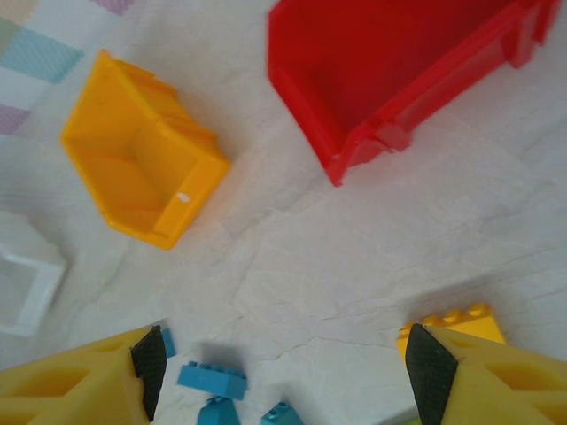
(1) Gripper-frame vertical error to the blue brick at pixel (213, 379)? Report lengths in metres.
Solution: 0.213 m down.
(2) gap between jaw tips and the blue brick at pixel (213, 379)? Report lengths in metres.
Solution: 0.272 m.
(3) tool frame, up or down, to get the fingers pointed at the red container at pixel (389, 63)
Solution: Up.
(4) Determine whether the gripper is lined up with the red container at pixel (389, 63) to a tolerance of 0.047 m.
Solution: No.
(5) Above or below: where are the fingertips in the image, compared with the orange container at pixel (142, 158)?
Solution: Below.
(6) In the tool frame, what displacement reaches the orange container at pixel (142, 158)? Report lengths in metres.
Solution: 0.172 m left; 0.056 m down; 0.345 m forward.
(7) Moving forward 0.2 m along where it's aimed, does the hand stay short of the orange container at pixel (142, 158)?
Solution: Yes.
